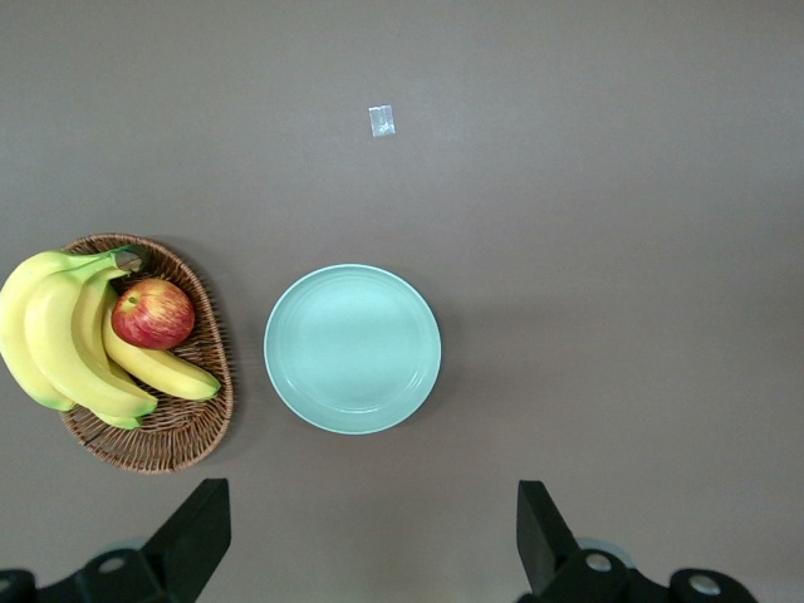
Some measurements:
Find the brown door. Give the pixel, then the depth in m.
not in this picture
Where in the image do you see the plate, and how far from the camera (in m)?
(351, 348), 0.563 m
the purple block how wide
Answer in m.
no purple block visible
